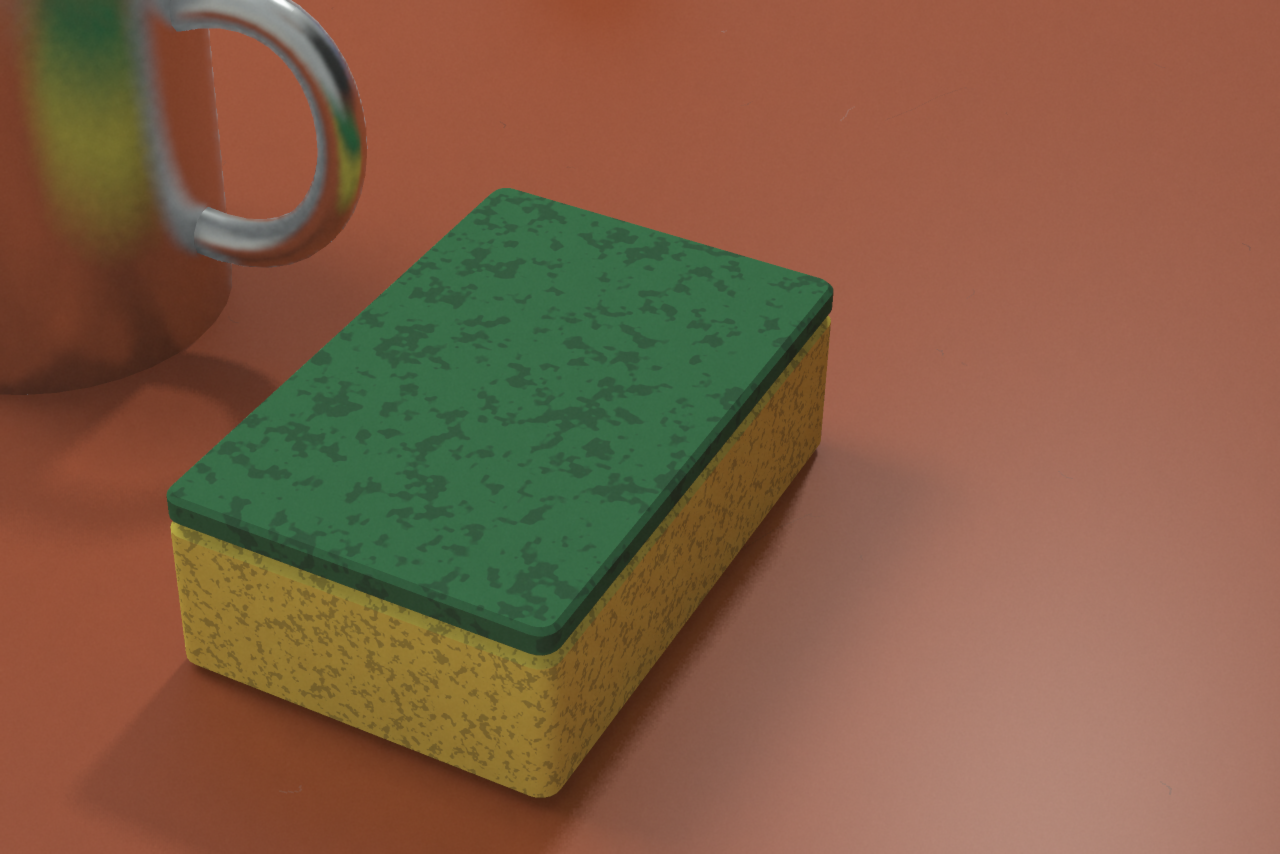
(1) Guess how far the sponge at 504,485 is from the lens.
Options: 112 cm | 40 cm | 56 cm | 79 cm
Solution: 40 cm
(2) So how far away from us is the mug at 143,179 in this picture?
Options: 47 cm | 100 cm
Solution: 47 cm
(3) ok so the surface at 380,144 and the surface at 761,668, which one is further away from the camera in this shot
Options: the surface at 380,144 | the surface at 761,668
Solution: the surface at 380,144
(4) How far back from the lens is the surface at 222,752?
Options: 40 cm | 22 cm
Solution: 40 cm
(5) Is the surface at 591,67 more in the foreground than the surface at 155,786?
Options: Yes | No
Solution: No
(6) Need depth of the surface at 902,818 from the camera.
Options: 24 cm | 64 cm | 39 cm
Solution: 39 cm
